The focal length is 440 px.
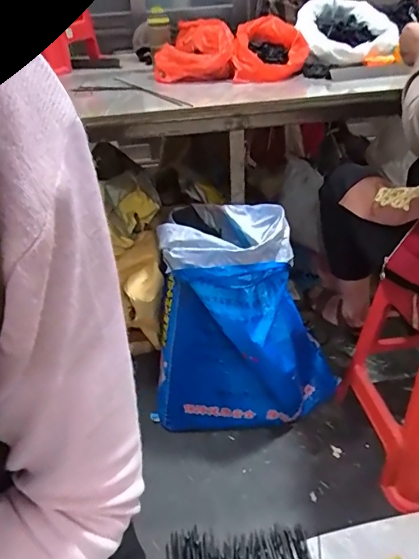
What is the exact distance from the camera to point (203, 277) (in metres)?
0.97

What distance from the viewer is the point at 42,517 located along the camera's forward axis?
0.29m

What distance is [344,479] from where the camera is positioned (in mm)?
1011

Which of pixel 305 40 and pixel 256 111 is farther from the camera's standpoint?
pixel 305 40

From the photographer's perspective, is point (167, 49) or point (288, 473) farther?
point (167, 49)

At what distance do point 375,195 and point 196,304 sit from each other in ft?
1.53

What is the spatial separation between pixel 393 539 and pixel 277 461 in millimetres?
288

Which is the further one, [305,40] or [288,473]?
[305,40]

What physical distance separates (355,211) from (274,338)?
0.33 metres

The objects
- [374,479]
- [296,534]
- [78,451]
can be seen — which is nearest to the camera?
[78,451]

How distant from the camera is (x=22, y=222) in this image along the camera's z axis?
16.3 centimetres

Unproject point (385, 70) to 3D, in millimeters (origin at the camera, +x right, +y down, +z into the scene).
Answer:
(444, -526, 1104)

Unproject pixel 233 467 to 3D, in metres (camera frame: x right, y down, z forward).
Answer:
(0.060, 0.458, 1.069)

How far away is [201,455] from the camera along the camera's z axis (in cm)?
110.2

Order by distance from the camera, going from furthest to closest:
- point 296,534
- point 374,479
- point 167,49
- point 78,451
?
point 167,49, point 374,479, point 296,534, point 78,451

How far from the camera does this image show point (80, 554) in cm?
28.5

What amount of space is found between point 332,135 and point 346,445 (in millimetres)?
899

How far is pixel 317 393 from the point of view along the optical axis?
1.17 m

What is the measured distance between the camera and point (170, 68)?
48.70 inches

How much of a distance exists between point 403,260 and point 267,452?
585 mm

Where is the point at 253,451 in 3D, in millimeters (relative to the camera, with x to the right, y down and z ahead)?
(108, 427, 1089)

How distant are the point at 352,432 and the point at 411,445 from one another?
7.89 inches

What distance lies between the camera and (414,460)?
917 mm
